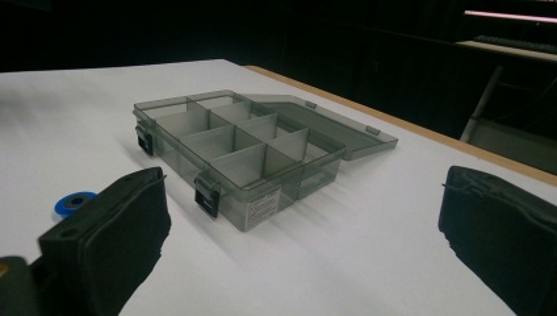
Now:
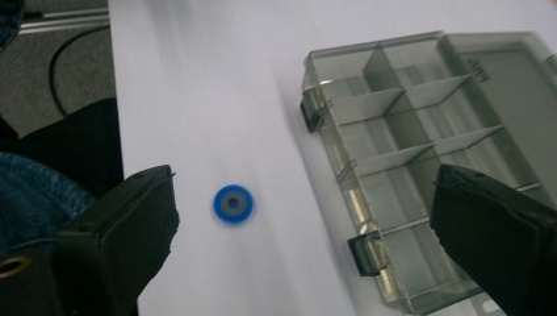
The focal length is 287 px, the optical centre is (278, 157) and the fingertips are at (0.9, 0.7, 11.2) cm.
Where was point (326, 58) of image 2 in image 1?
[151, 109]
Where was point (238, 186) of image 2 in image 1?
[82, 192]
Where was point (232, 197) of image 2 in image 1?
[76, 198]
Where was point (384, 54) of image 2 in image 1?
[196, 104]
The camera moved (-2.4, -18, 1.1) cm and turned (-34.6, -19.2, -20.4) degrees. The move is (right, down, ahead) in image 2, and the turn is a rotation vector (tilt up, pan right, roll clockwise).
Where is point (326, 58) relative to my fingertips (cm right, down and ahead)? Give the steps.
Match in image 1: (151, 109)
Lens distortion: small
Without the rotation = (151, 109) rotated by (34.6, 19.2, 20.4) degrees = (297, -145)
Parallax in y = -145 − 58 = -203 px
Pixels from centre = -145 − 157 = -302 px
Depth = (focal length × move down − pixels from centre × move ahead) / parallax = (287 × (-18) − (-302) × 1.1) / (-203) = (-5166 − (-332.2)) / (-203) = -4833.8 / (-203) = 23.8 cm
Right of the camera = (x − centre x) × depth / focal length = (326 − 278) × 23.8 / 287 = 4.0 cm
Down from the camera = (y − centre y) × depth / focal length = (58 − 157) × 23.8 / 287 = -8.2 cm
From the fingertips = (right, down, depth) − fingertips = (4.0, -8.2, 23.8) − (0.9, 0.7, 11.2) = (3.1, -8.9, 12.6) cm
Is that point where the fingertips would close? no
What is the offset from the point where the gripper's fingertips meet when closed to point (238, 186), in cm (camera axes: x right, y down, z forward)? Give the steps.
Match in image 1: (82, 192)
Lens distortion: small
Without the rotation = (82, 192) rotated by (34.6, 19.2, 20.4) degrees = (211, -41)
Parallax in y = -41 − 186 = -227 px
Pixels from centre = -41 − 157 = -198 px
Depth = (focal length × move down − pixels from centre × move ahead) / parallax = (287 × (-18) − (-198) × 1.1) / (-227) = (-5166 − (-217.8)) / (-227) = -4948.2 / (-227) = 21.8 cm
Right of the camera = (x − centre x) × depth / focal length = (238 − 278) × 21.8 / 287 = -3.0 cm
Down from the camera = (y − centre y) × depth / focal length = (186 − 157) × 21.8 / 287 = 2.2 cm
From the fingertips = (right, down, depth) − fingertips = (-3.0, 2.2, 21.8) − (0.9, 0.7, 11.2) = (-3.9, 1.5, 10.6) cm
Is that point where the fingertips would close? no
